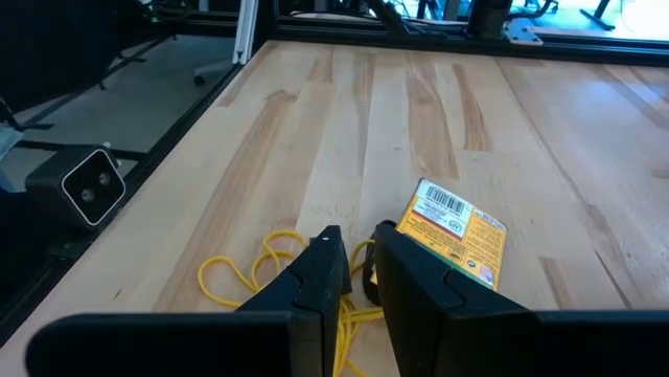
Q: distance camera the yellow-and-green crayon box at (456, 230)
A: about 0.231 meters
Q: What distance separates the spot at pixel (525, 180) from the camera?
A: about 0.309 meters
Q: What's the distance from my viewpoint to the spot at pixel (125, 231)?
A: about 0.253 meters
Q: depth of the spot at pixel (508, 291)
A: about 0.222 meters
Q: Tell me the distance from the camera to the spot at pixel (384, 253).
A: about 0.097 meters
Q: How far does the camera sit from the spot at pixel (341, 349)?
A: about 0.190 meters
Q: Find the distance between the spot at pixel (434, 48) and the camera.
A: about 0.551 meters
